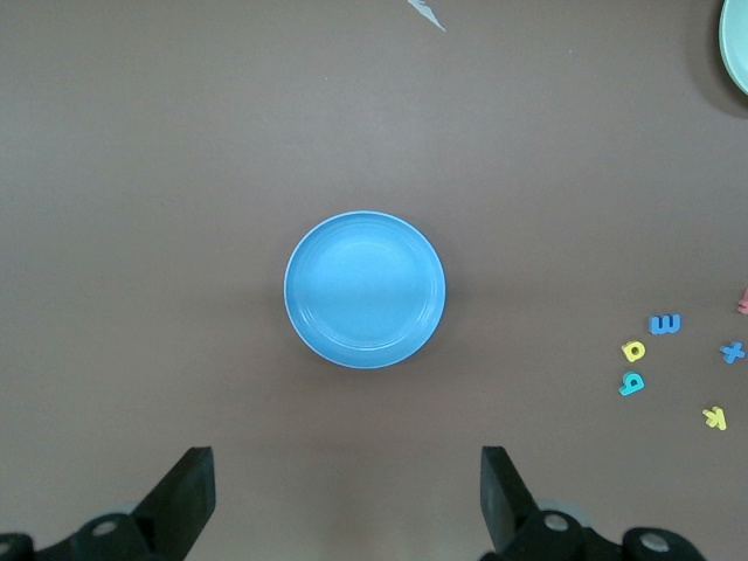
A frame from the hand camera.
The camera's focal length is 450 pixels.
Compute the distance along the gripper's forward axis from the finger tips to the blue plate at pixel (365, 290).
412 mm
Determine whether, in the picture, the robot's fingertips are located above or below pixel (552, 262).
below
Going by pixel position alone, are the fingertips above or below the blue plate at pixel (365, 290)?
below
